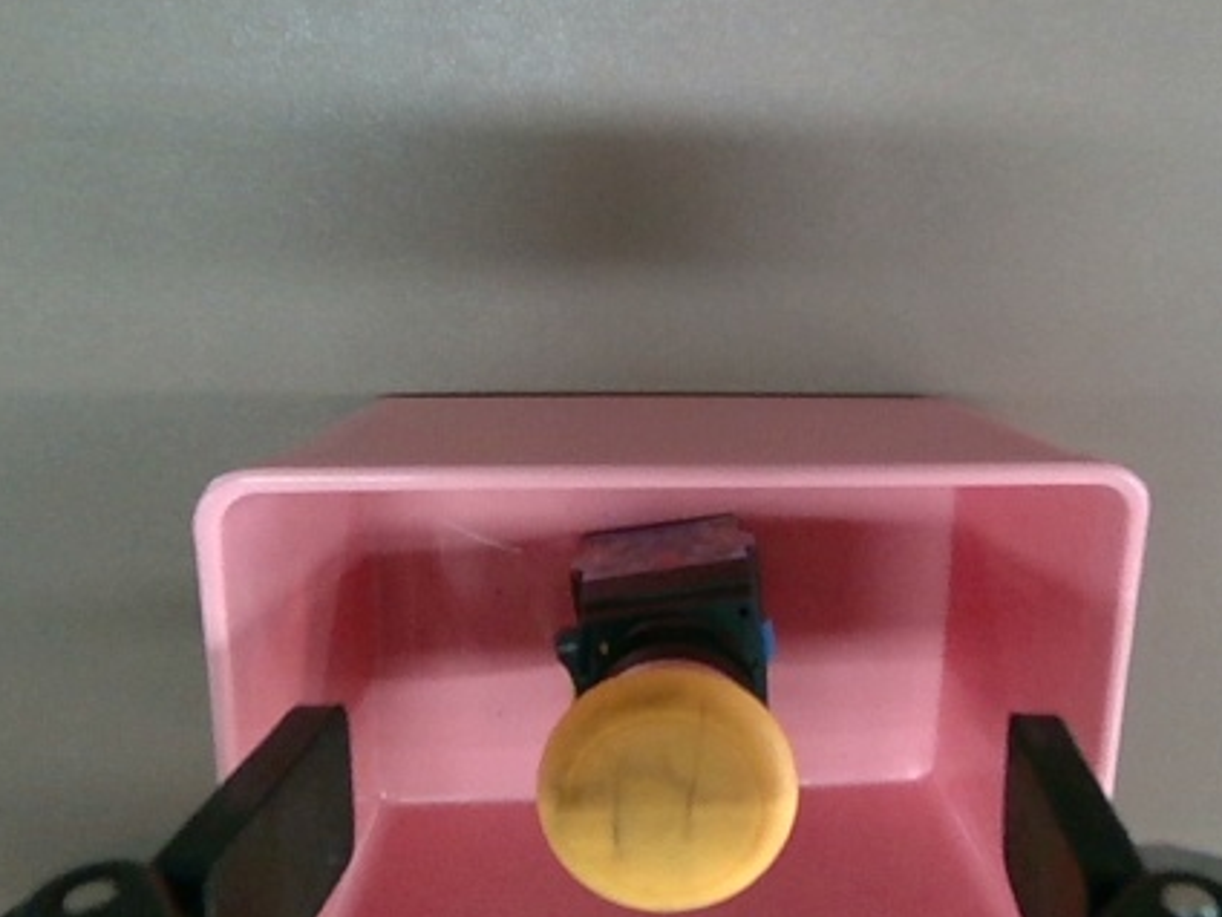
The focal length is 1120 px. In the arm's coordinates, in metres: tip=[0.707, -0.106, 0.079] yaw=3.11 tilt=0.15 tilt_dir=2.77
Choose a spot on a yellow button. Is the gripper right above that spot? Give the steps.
Yellow button: pixel (664, 788)
Spot straight below the gripper: (689, 742)
Gap right in the picture ≈ -0.004 m
Gap up in the picture ≈ -0.007 m
Picture right, in the arm's axes = (cos(yaw), sin(yaw)) = (cos(3.11), sin(3.11)) = (-1.000, 0.032)
Picture up, in the arm's axes = (-sin(yaw), cos(yaw)) = (-0.032, -1.000)
Move = gap right × picture right + gap up × picture up = -0.004 × (-1.000, 0.032) + (-0.007) × (-0.032, -1.000) = (0.004, 0.007) m
Target = tip + move = (0.707, -0.106) + (0.004, 0.007) = (0.711, -0.099) m
Distance to move = √(0.004² + 0.007²) = 0.008 m
Lined up (within 0.02 m)? 0.008 < 0.02, so yes
